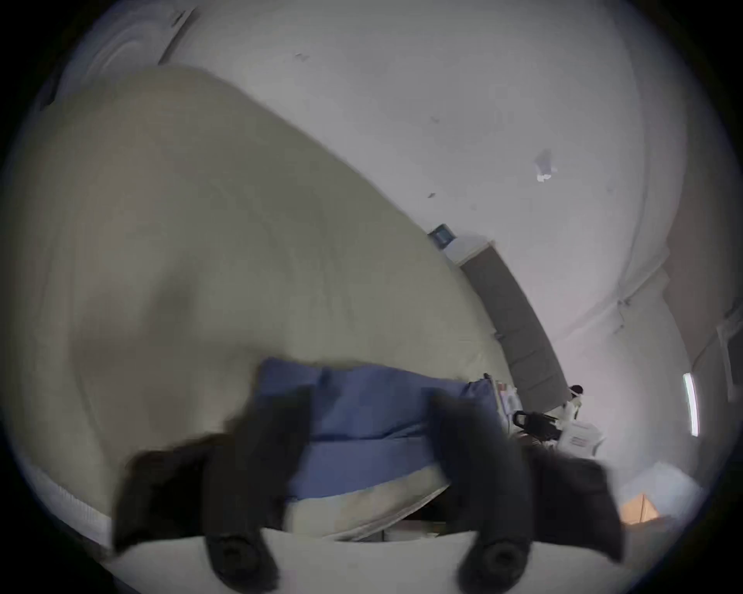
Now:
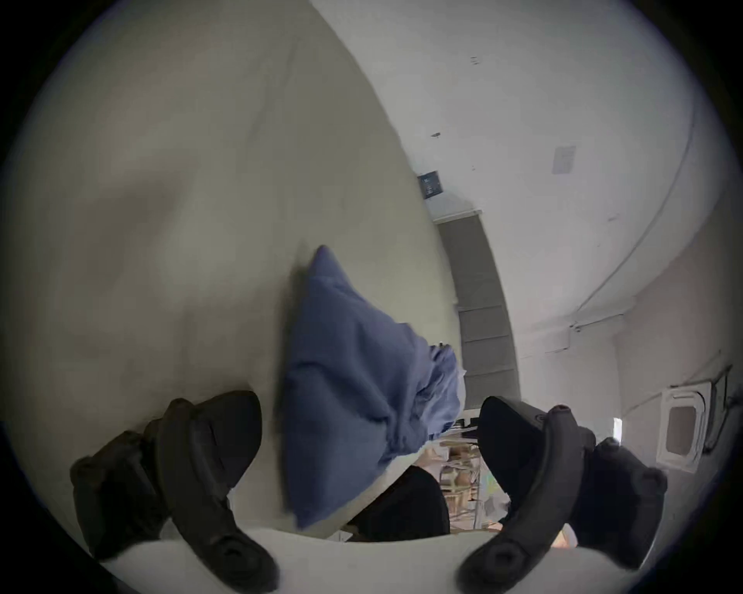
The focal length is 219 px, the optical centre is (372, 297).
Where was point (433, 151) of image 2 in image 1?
[435, 208]
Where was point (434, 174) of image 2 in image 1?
[443, 226]
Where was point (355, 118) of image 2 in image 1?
[376, 249]
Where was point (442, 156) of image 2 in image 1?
[443, 210]
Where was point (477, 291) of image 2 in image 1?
[510, 315]
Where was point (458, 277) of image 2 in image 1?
[491, 308]
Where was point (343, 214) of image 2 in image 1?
[395, 336]
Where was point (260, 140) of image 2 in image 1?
[355, 329]
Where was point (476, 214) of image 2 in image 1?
[490, 245]
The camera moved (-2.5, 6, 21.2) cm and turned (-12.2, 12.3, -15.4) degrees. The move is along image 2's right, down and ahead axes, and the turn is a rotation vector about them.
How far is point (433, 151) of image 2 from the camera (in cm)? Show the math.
In image 1: (435, 208)
Lens distortion: too large to triangulate
Depth ≈ 94.9 cm
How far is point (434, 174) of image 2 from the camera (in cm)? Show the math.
In image 1: (443, 226)
Lens distortion: too large to triangulate
Depth ≈ 108.8 cm
